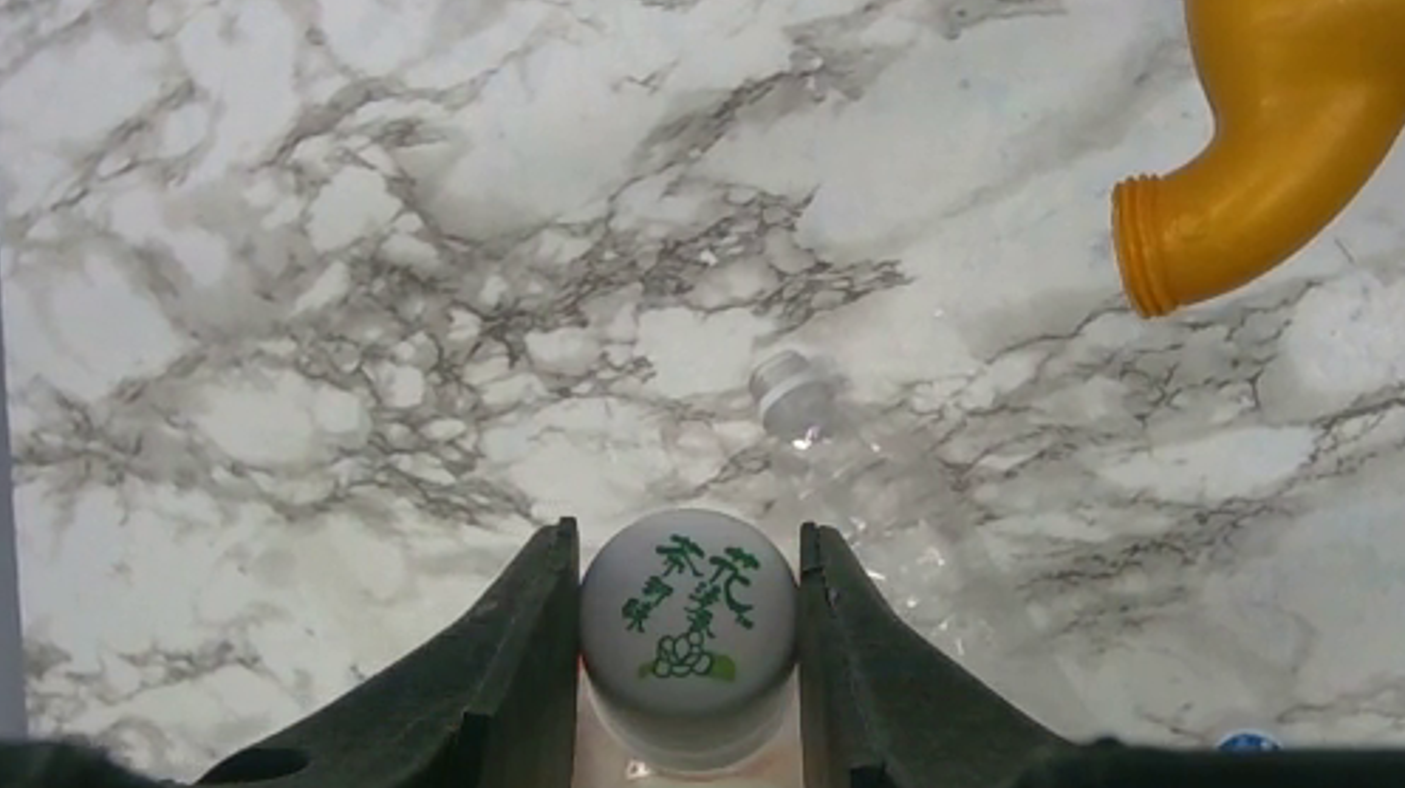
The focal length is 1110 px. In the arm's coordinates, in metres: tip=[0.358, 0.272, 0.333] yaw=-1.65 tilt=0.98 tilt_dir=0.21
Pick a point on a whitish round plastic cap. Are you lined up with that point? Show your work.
Whitish round plastic cap: at (688, 631)
Spot straight below the gripper: (700, 559)
Error right in the picture ≈ 0.005 m
Error up in the picture ≈ -0.009 m
Picture right, in the arm's axes = (cos(yaw), sin(yaw)) = (cos(-1.65), sin(-1.65)) = (-0.079, -0.997)
Picture up, in the arm's axes = (-sin(yaw), cos(yaw)) = (0.997, -0.079)
Move = error right × picture right + error up × picture up = 0.005 × (-0.079, -0.997) + (-0.009) × (0.997, -0.079) = (-0.009, -0.004) m
Target = tip + move = (0.358, 0.272) + (-0.009, -0.004) = (0.349, 0.268) m
Length of the move = √((-0.009)² + (-0.004)²) = 0.010 m
Lined up (within 0.02 m)? 0.010 < 0.02, so yes
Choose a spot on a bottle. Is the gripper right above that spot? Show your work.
Bottle: at (863, 478)
Spot straight below the gripper: (700, 559)
Error right in the picture ≈ -0.076 m (measured parallel to the ground, though from here the point appears right of the landing spot)
Error up in the picture ≈ 0.009 m
Picture right, in the arm's axes = (cos(yaw), sin(yaw)) = (cos(-1.65), sin(-1.65)) = (-0.079, -0.997)
Picture up, in the arm's axes = (-sin(yaw), cos(yaw)) = (0.997, -0.079)
Move = error right × picture right + error up × picture up = -0.076 × (-0.079, -0.997) + 0.009 × (0.997, -0.079) = (0.015, 0.075) m
Target = tip + move = (0.358, 0.272) + (0.015, 0.075) = (0.373, 0.347) m
Length of the move = √(0.015² + 0.075²) = 0.076 m
Lined up (within 0.02 m)? 0.076 ≥ 0.02, so no
